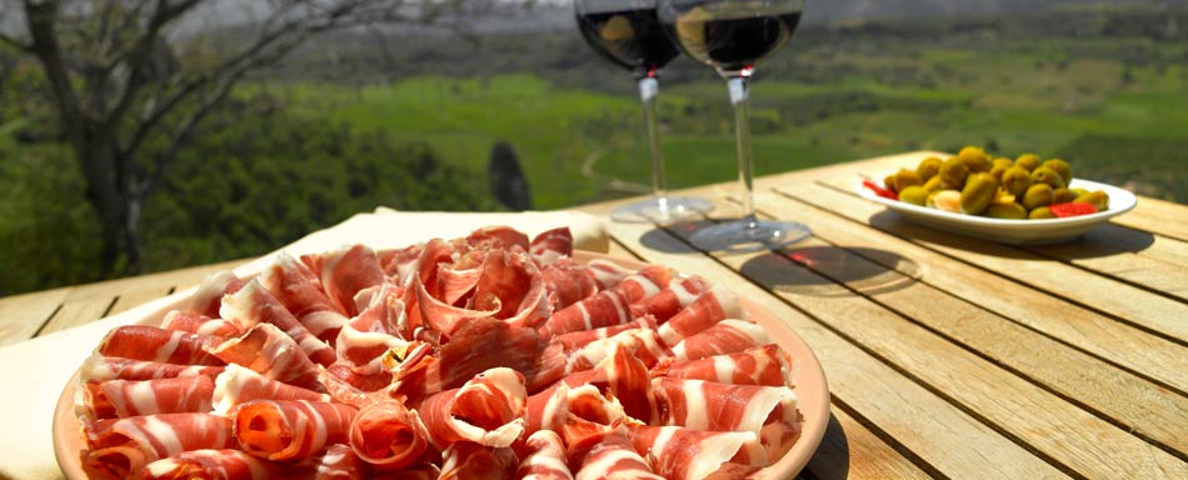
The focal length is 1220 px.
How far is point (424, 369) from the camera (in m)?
0.514
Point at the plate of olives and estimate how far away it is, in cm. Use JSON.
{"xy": [998, 196], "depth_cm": 82.0}
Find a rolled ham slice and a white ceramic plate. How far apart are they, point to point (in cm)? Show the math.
Rolled ham slice: pixel (732, 410), depth ≈ 50.6 cm
White ceramic plate: pixel (1012, 225), depth ≈ 78.6 cm
Gap across the image ≈ 22.7 cm
Depth gap = 78.6 - 50.6 = 28.0 cm
Straight-line distance = √(gap across the image² + depth gap²) = √(22.7² + 28.0²) = 36.0 cm
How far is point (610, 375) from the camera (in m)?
0.517
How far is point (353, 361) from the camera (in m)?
0.539
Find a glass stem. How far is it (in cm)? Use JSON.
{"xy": [743, 146], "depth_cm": 82.6}
